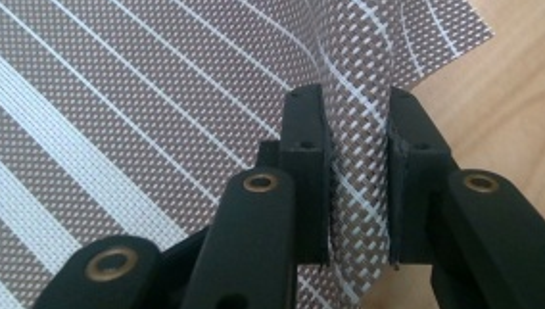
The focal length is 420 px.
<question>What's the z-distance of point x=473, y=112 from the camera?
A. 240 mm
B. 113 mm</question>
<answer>B</answer>
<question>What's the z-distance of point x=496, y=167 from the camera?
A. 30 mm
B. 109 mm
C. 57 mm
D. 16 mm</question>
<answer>B</answer>
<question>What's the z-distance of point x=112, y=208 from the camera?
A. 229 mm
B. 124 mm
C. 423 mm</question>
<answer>B</answer>
